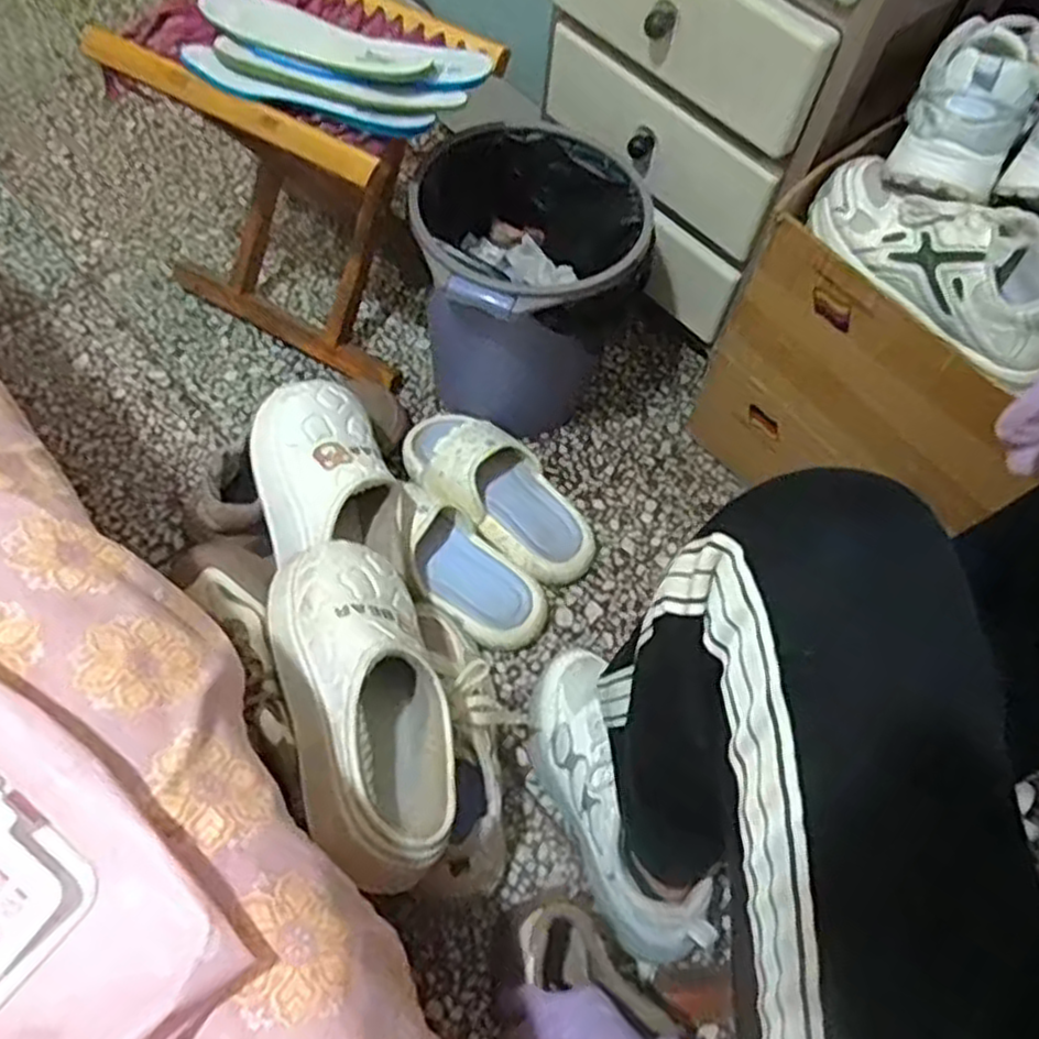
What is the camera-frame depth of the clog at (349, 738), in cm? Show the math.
Opposite edges: (331, 541), (405, 892)
Real size across the view ≈ 25.5 cm
Apparent size = √((405 - 331)² + (892 - 541)²) = 359 px
Focal length ≈ 800 px
Distance = focal length × real size / apparent size = 800 × 25.5 / 359 = 56.8 cm
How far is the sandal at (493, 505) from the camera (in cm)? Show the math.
Opposite edges: (417, 424), (590, 566)
Real size across the view ≈ 23.6 cm
Apparent size = √((590 - 417)² + (566 - 424)²) = 224 px
Distance = focal length × real size / apparent size = 800 × 23.6 / 224 = 84.3 cm
